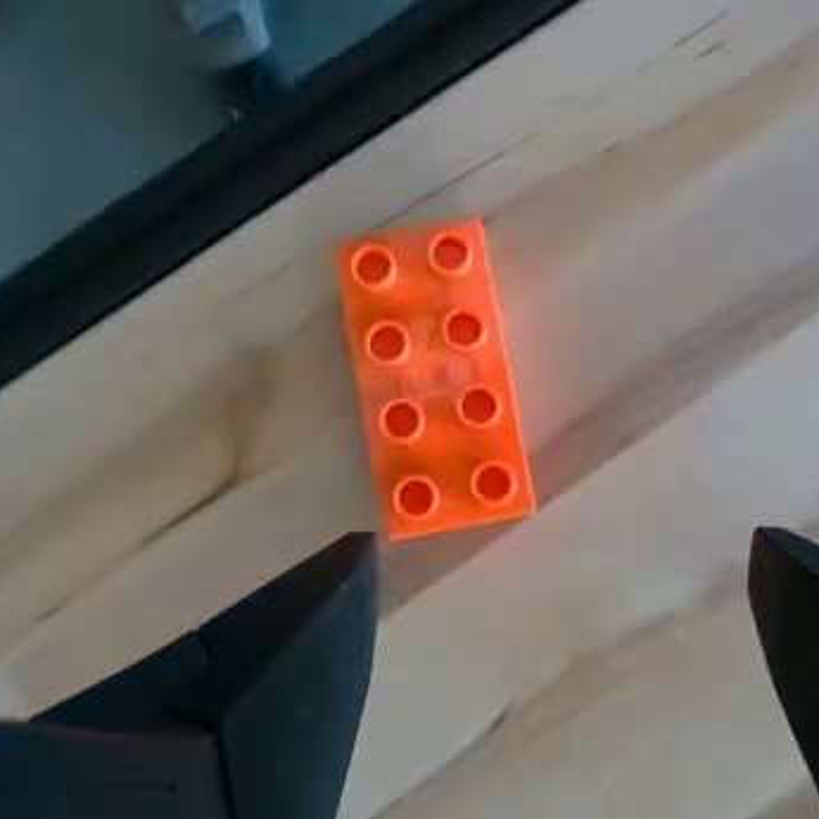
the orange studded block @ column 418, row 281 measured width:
1.2 inches.
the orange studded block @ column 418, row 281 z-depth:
6.5 inches.
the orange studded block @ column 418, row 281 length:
2.5 inches.
